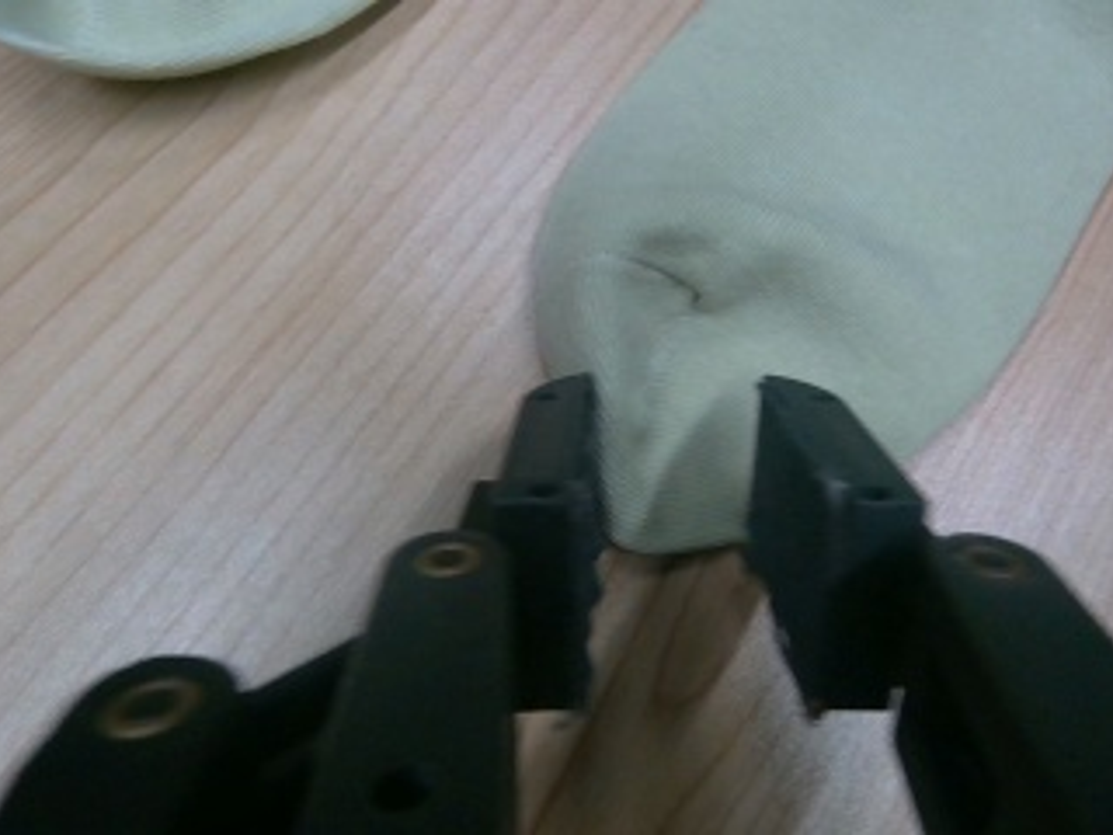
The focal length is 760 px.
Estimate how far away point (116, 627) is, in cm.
10.3
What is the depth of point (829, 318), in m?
0.10
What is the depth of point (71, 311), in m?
0.12
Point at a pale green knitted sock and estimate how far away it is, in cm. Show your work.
Location: (829, 193)
Edge pixels: (628, 92), (1022, 333)
Size in the image = √((1022 − 628)² + (333 − 92)²) = 462 px
Physical size ≈ 7.8 cm
Depth = focal length × physical size ÷ size in the image = 760 × 7.8 ÷ 462 = 12.8 cm
